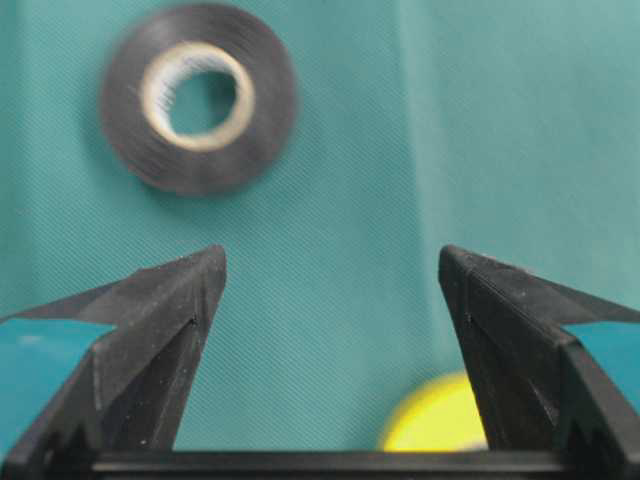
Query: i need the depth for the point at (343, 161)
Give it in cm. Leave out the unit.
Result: 24
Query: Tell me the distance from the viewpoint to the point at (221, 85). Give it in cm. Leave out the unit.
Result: 24
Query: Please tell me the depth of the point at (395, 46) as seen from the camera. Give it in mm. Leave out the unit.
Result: 242
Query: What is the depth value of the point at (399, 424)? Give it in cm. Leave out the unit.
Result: 22
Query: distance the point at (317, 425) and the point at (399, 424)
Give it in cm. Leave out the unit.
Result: 3
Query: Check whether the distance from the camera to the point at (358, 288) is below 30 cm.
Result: Yes.
